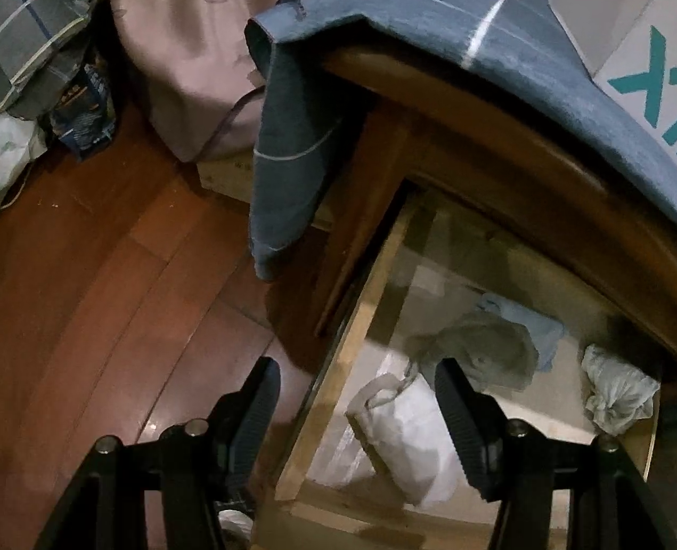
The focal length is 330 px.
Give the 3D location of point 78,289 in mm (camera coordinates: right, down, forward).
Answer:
(-485, 27, 465)

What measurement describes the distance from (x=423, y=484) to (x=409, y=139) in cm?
21.8

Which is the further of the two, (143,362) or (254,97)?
(143,362)

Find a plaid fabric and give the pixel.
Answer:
(15, 14)

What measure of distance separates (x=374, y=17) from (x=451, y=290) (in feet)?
0.861

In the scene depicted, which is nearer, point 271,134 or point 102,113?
point 271,134

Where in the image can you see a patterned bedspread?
(192, 14)

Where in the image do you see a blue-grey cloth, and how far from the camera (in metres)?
(415, 14), 0.062 metres

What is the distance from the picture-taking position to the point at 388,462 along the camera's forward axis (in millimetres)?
209

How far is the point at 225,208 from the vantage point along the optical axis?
0.570m

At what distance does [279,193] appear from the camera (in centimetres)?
18.3

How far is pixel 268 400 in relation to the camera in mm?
97

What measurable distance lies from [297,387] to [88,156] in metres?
0.695

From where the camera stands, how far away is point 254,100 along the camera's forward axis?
36.8 centimetres

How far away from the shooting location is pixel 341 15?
2.52 inches

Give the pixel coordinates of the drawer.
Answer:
[329, 386]

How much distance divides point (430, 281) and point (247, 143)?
0.982 feet

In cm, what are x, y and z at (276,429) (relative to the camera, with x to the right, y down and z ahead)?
(-9.8, 23.7, 45.9)

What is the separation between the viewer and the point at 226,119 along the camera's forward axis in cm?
38.3

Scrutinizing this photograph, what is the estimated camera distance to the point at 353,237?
8.97 inches

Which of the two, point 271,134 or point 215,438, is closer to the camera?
point 215,438

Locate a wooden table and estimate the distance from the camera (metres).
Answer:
(547, 162), 0.083 metres

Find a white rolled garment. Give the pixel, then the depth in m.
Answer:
(404,441), 0.202 m
